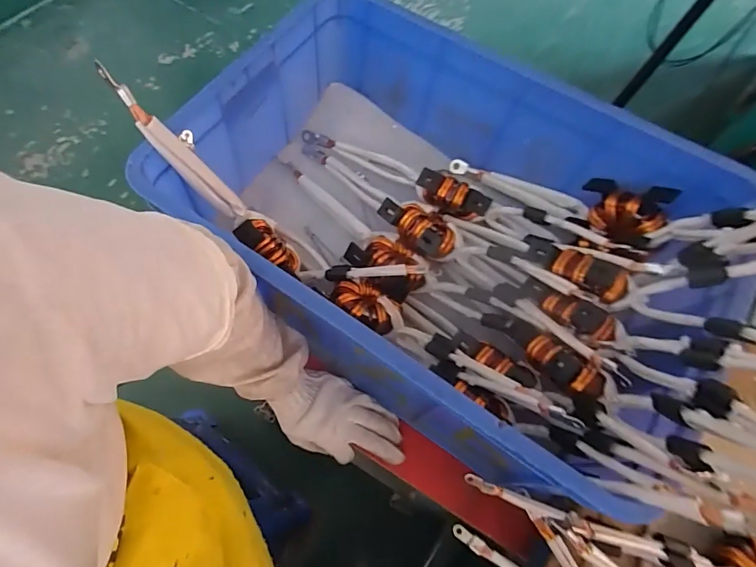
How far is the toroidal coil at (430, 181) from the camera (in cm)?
64.8
